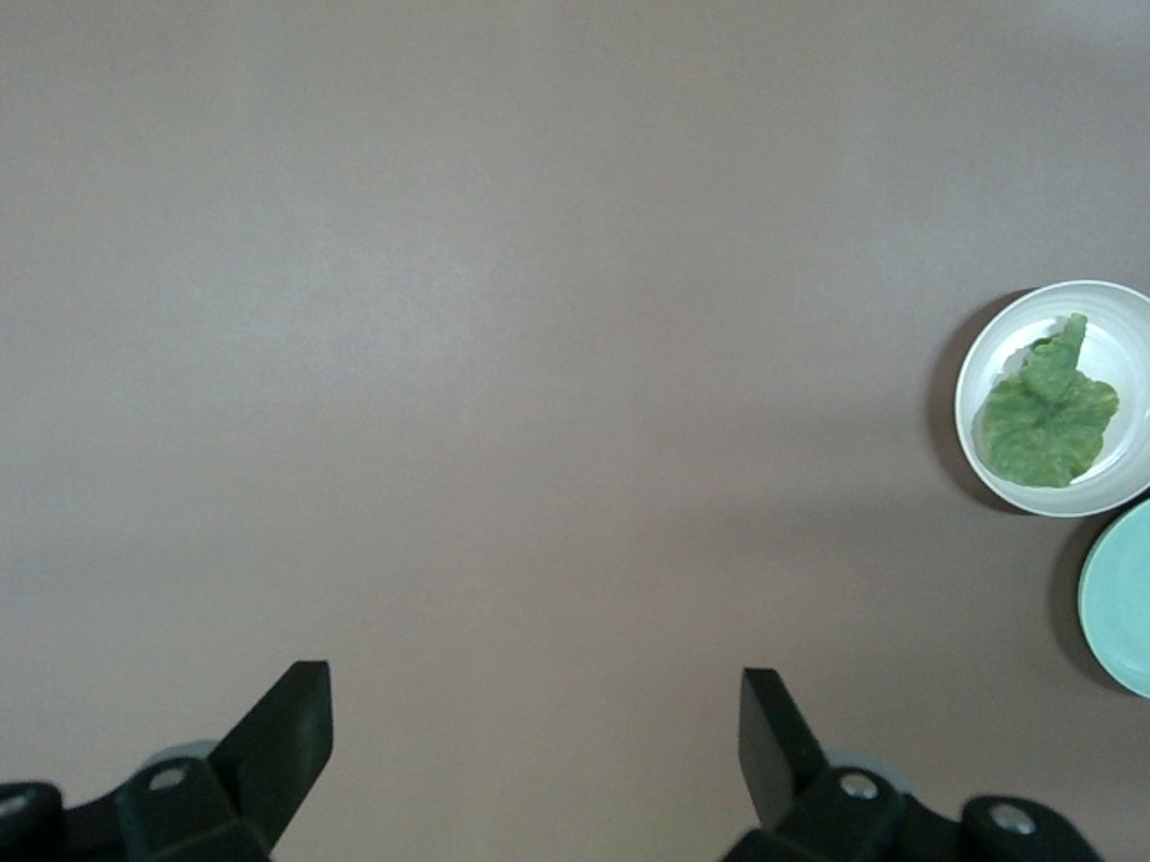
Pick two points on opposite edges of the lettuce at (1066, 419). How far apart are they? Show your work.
Physical size ≈ 10.0 cm
Edges: (1016, 373), (1099, 450)
Size in the image = √((1099 − 1016)² + (450 − 373)²) = 113 px
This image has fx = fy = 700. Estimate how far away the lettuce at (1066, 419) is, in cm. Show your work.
Distance from the camera = focal length × physical size / size in the image = 700 × 10.0 / 113 = 61.9 cm
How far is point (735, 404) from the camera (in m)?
0.609
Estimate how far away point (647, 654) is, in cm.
63.9
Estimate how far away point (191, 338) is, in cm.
61.3
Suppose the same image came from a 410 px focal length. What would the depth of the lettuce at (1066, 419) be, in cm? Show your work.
Distance from the camera = focal length × physical size / size in the image = 410 × 10.0 / 113 = 36.3 cm
